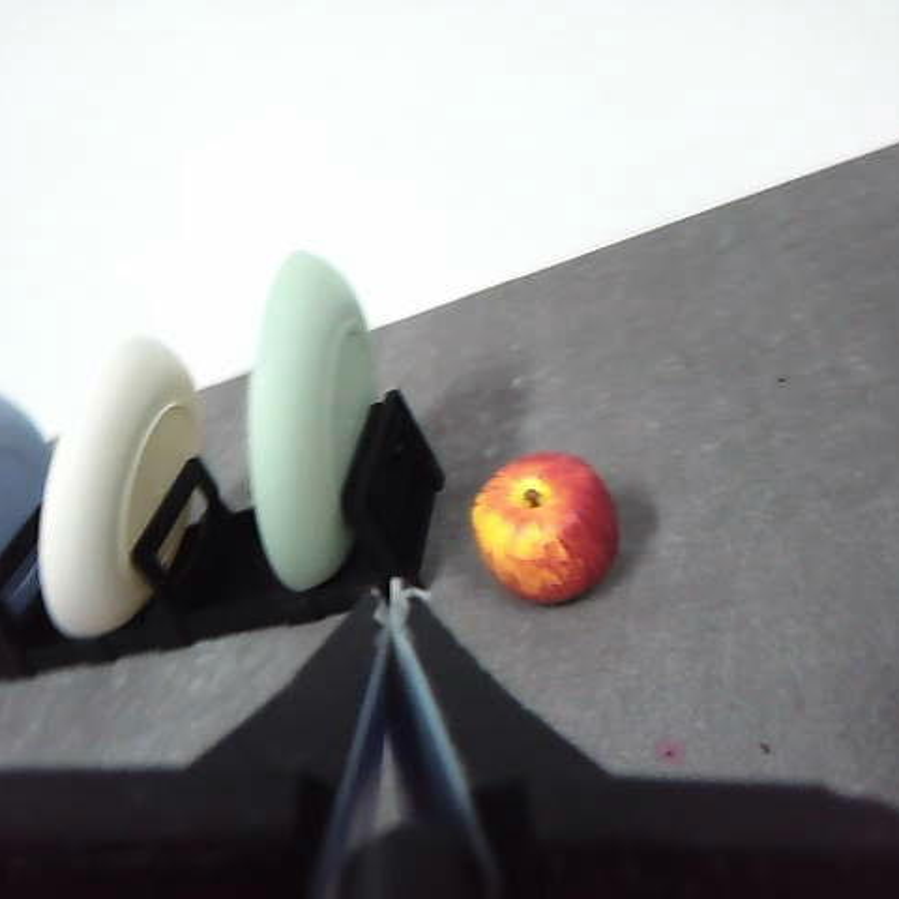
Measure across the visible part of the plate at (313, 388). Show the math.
Physical span ≈ 17.1 cm
Opposite edges: (282, 581), (332, 269)
Span in pixels = sqrt((332 - 282)^2 + (581 - 269)^2) = 316 px
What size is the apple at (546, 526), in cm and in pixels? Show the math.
Physical span ≈ 7.5 cm
Opposite edges: (519, 457), (574, 596)
Span in pixels = sqrt((574 - 519)^2 + (596 - 457)^2) = 149 px
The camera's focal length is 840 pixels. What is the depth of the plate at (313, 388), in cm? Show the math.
Distance from the camera = focal length * physical span / span in pixels = 840 * 17.1 / 316 = 45.5 cm
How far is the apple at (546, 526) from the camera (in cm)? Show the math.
Distance from the camera = focal length * physical span / span in pixels = 840 * 7.5 / 149 = 42.3 cm
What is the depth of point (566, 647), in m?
0.41
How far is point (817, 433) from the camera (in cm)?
45.5
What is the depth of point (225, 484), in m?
0.70
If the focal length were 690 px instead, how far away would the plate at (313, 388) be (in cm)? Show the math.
Distance from the camera = focal length * physical span / span in pixels = 690 * 17.1 / 316 = 37.3 cm
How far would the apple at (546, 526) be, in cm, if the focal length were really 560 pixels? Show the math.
Distance from the camera = focal length * physical span / span in pixels = 560 * 7.5 / 149 = 28.2 cm
